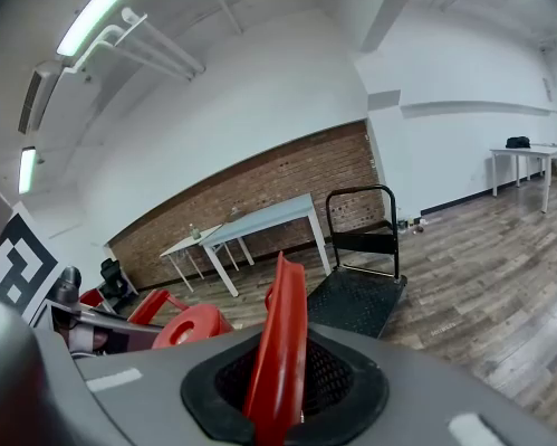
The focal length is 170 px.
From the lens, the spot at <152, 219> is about 2.54 m away.
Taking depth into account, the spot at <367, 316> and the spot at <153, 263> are 3.59 m apart.
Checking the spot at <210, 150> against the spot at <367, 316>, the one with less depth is the spot at <367, 316>.
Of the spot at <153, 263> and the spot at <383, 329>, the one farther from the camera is the spot at <153, 263>.
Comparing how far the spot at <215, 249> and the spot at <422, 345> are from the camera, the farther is the spot at <215, 249>.
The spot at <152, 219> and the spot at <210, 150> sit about 1.64 m from each other.
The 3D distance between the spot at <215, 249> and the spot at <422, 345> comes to 2.19 m.
